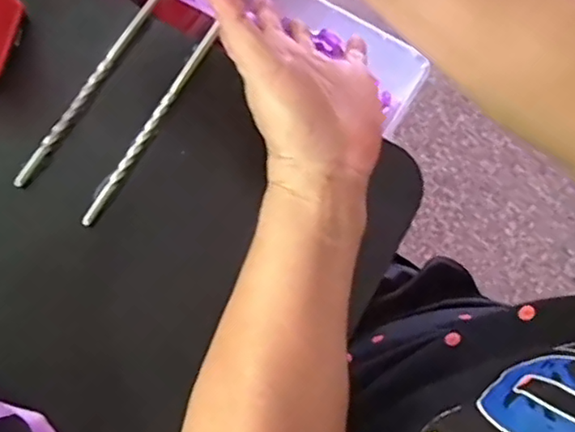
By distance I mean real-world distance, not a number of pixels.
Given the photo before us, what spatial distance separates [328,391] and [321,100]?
15.1 cm

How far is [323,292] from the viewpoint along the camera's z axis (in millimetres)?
301

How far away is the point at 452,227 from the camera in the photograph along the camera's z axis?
120.1cm

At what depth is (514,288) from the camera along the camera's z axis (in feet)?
3.93

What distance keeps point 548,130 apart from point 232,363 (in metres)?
0.21

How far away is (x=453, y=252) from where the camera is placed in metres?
1.20

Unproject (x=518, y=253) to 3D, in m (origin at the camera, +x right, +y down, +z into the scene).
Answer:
(0.445, 0.074, 1.216)

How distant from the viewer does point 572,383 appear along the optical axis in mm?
253

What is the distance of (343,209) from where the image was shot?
319 millimetres

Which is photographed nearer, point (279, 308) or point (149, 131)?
point (279, 308)

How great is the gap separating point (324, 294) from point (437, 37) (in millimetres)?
146

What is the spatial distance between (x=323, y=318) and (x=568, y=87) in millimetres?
170

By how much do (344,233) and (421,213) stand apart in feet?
2.97

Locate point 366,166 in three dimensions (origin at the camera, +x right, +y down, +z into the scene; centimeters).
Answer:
(4.2, -2.7, 33.2)

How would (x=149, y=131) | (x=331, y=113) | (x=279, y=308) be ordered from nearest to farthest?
(x=279, y=308), (x=331, y=113), (x=149, y=131)

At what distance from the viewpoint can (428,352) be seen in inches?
14.95

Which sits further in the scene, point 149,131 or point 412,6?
point 149,131

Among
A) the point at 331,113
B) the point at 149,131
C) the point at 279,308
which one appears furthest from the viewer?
the point at 149,131

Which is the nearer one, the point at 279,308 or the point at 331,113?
the point at 279,308

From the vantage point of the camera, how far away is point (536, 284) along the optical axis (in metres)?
1.20

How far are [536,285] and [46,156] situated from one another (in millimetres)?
1068

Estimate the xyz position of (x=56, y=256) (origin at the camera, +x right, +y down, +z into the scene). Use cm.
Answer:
(-19.7, 3.5, 47.7)

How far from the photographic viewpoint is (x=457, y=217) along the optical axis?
1209mm
